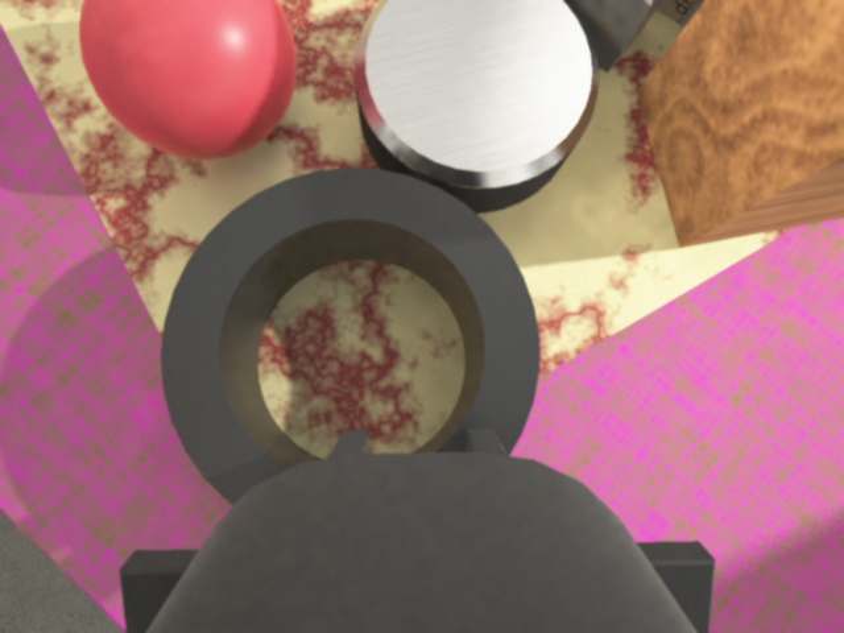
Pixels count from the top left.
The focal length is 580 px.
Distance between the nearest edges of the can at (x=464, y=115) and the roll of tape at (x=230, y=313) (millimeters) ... 9 millimeters
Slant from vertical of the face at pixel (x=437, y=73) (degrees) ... 90°
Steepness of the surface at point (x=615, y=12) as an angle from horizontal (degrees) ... 90°
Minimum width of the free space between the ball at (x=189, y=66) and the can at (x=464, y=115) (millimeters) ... 20 millimeters
